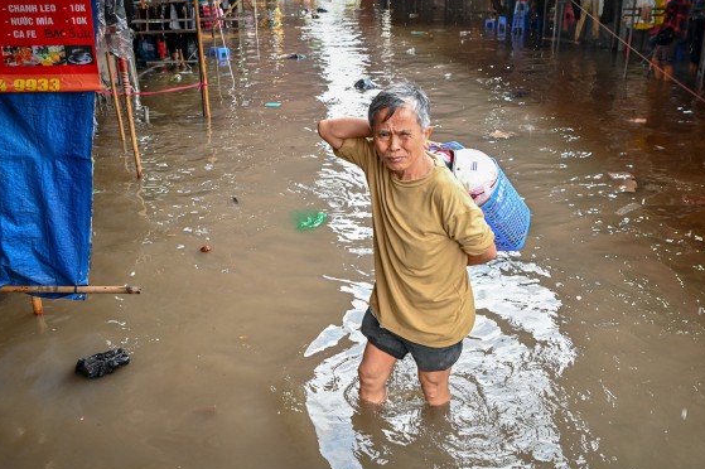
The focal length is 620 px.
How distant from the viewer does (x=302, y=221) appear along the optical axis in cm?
562

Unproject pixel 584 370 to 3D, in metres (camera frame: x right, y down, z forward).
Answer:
(1.35, 0.79, 3.58)

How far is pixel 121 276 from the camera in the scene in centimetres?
461

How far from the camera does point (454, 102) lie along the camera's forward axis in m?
9.92

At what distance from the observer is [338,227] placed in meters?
5.52

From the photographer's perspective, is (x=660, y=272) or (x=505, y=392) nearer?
(x=505, y=392)

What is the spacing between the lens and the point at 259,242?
17.1ft

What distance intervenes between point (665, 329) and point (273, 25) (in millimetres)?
20091

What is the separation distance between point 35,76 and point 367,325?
195 centimetres

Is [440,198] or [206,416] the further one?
[206,416]

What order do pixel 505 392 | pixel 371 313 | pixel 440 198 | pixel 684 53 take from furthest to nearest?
1. pixel 684 53
2. pixel 505 392
3. pixel 371 313
4. pixel 440 198

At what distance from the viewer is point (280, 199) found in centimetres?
610

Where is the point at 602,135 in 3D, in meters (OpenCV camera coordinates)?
(3.27, -1.29, 8.02)

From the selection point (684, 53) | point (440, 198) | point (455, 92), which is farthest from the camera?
point (684, 53)

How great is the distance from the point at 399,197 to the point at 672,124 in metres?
7.35

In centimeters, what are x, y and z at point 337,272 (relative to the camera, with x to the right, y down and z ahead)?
(-11, 29, 474)

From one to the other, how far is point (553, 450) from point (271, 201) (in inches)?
149

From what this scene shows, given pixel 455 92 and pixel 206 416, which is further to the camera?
pixel 455 92

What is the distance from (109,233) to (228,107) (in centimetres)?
491

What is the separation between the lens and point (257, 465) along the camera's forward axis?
9.65ft

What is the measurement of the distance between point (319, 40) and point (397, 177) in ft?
53.1

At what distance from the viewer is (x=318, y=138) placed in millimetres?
8110

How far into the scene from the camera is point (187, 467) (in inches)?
115
